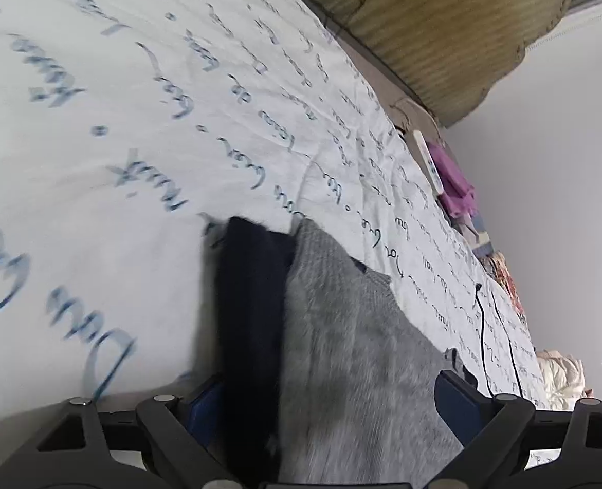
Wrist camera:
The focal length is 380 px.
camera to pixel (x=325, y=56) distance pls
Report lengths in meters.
about 0.434 meters
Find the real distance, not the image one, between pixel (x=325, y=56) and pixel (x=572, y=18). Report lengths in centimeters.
about 152.7 centimeters
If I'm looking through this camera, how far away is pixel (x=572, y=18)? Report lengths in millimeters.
about 1134 millimeters
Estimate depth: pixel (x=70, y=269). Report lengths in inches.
about 4.2 inches
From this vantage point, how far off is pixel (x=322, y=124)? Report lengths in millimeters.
about 348 millimeters
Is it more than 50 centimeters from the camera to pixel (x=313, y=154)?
no
